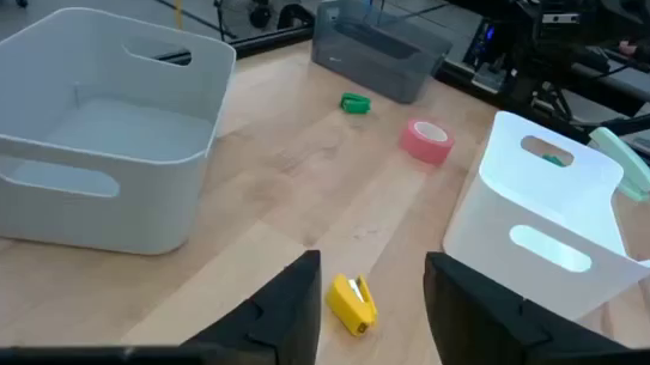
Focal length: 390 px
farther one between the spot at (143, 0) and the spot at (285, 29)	the spot at (143, 0)
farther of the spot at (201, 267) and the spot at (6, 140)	the spot at (201, 267)
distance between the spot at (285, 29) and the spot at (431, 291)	0.624m
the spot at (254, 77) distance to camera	0.509m
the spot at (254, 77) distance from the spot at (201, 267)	0.318m
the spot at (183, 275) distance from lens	0.247m
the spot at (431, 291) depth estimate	0.096m
